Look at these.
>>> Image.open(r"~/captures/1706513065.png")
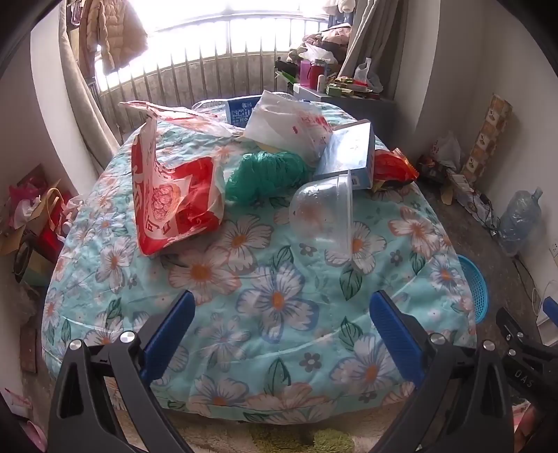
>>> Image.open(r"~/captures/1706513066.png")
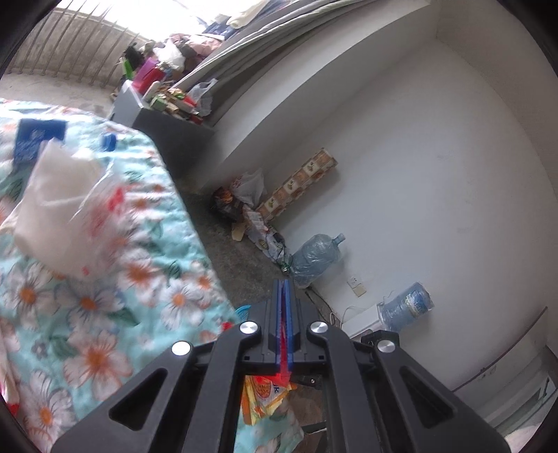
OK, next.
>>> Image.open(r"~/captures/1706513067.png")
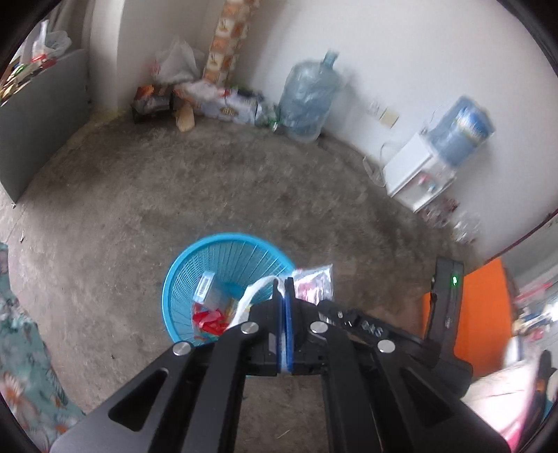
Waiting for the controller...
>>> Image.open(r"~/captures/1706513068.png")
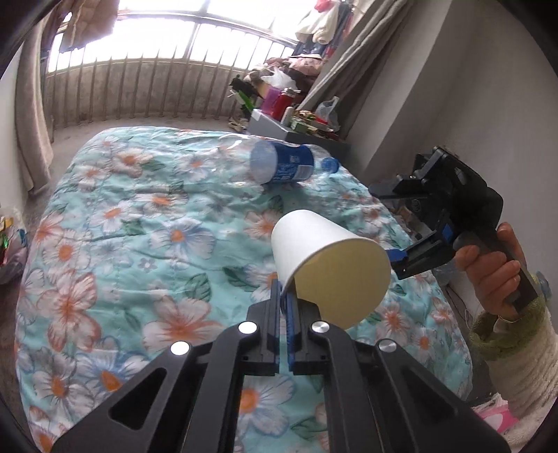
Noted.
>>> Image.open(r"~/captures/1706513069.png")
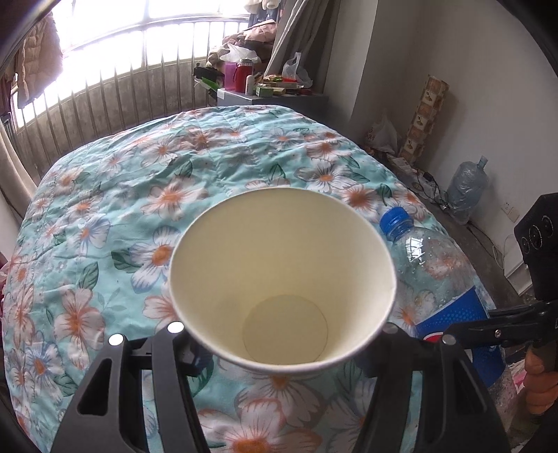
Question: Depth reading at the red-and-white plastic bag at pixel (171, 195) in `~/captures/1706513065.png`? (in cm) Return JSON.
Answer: {"result_cm": 27.3}

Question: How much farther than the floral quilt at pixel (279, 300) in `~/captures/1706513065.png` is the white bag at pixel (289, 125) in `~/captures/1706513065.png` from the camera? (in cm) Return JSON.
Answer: {"result_cm": 7.0}

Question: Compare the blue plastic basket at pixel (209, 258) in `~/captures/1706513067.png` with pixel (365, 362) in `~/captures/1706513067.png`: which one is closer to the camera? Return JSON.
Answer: {"result": "pixel (365, 362) in `~/captures/1706513067.png`"}

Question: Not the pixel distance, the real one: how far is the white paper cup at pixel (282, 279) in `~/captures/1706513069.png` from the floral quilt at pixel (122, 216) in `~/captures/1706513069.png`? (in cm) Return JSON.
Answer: {"result_cm": 18.0}

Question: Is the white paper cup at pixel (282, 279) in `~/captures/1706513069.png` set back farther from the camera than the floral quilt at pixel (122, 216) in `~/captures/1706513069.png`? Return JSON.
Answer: {"result": false}

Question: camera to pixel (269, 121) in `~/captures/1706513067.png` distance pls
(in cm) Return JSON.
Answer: {"result_cm": 93.4}

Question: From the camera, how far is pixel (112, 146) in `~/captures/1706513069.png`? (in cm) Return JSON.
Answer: {"result_cm": 26.1}

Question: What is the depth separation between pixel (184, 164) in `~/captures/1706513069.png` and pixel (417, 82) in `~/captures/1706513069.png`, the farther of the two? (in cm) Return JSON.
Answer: {"result_cm": 82.0}

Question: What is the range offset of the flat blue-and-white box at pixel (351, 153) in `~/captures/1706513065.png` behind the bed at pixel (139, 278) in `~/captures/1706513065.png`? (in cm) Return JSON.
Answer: {"result_cm": 6.1}

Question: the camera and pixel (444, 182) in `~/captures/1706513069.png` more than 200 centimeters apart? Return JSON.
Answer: {"result": false}

